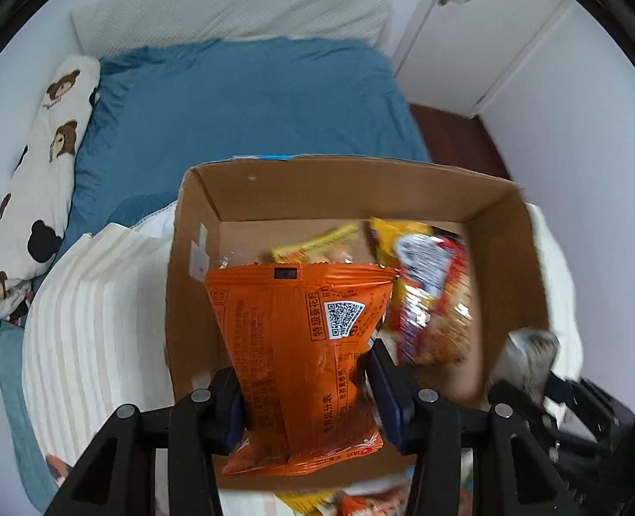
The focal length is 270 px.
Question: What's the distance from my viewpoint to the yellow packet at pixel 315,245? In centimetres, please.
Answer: ~26.5 cm

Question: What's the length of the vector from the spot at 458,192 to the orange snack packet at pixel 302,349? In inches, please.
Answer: ~9.7 in

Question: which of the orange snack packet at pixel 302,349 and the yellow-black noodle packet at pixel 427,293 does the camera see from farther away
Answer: the yellow-black noodle packet

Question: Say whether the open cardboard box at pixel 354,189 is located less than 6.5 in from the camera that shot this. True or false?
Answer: false

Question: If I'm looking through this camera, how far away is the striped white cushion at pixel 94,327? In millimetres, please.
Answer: ~220 mm

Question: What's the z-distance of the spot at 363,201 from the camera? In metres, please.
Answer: ~0.266 m

